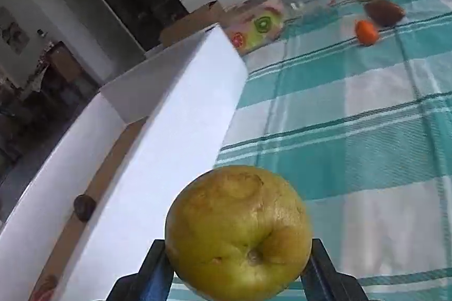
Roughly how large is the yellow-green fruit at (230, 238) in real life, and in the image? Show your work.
Physical size: about 4.5 cm
Edges: (173, 267), (303, 202)
Size in the image = sqrt((303 - 173)^2 + (267 - 202)^2) = 145 px
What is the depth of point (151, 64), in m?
0.531
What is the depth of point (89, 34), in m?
3.979
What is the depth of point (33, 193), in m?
0.453
